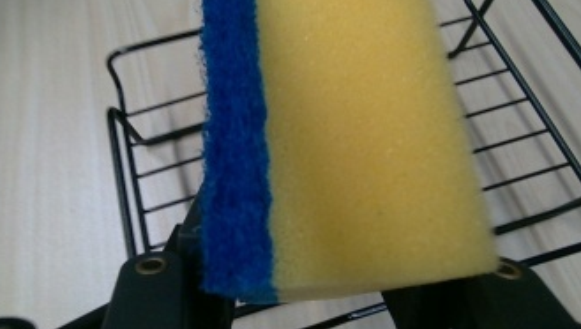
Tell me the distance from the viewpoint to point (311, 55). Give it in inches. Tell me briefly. From the viewpoint of this photo, point (311, 55) is 2.4 in away.
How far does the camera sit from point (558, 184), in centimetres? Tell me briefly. From the lens, point (558, 184) is about 20.9 cm away.
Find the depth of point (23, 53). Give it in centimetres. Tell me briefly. Measured from the camera, point (23, 53) is 25.4 cm away.
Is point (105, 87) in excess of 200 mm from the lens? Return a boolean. true
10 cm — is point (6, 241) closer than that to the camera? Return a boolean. false
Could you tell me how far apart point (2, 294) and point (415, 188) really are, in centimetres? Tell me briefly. The Euclidean distance from point (2, 294) to point (415, 188) measures 22.7 cm.
